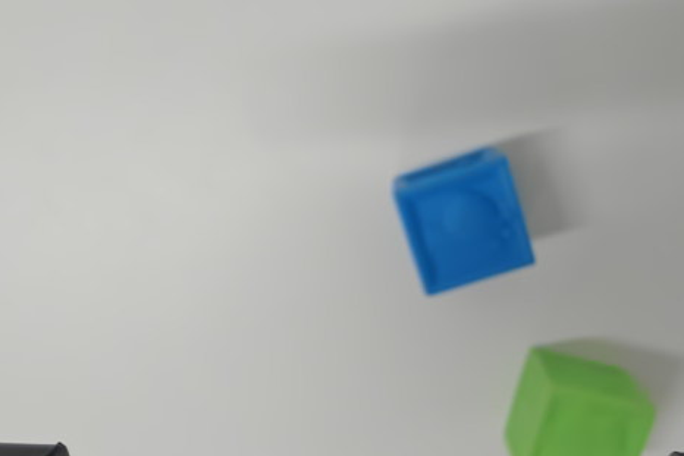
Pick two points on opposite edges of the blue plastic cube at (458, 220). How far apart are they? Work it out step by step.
Real size ≈ 5.5 cm
Edges: (407, 237), (519, 202)
Size in pixels = √((519 − 407)² + (237 − 202)²) = 117 px
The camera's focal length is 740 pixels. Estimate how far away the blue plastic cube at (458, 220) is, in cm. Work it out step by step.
Distance from the camera = focal length × real size ÷ size in pixels = 740 × 5.5 ÷ 117 = 34.8 cm
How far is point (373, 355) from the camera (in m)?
0.42
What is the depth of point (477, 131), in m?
0.39
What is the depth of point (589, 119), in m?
0.38
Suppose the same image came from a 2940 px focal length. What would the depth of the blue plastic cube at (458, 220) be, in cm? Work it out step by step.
Distance from the camera = focal length × real size ÷ size in pixels = 2940 × 5.5 ÷ 117 = 138.2 cm
